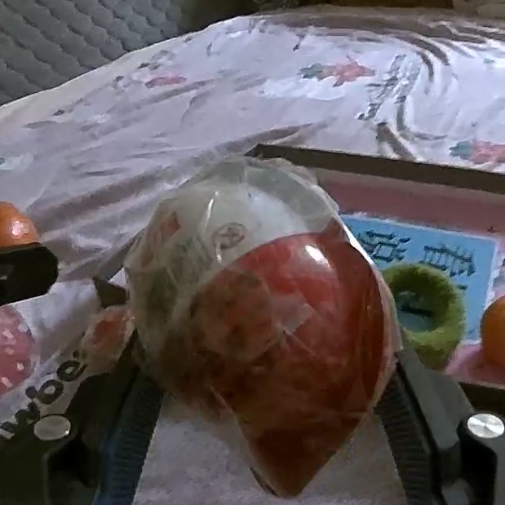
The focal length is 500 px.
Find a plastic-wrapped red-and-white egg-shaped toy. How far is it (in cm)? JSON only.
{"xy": [263, 325], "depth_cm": 8.2}
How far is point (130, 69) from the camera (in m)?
0.848
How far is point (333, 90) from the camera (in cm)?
64.7
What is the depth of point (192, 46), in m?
0.927
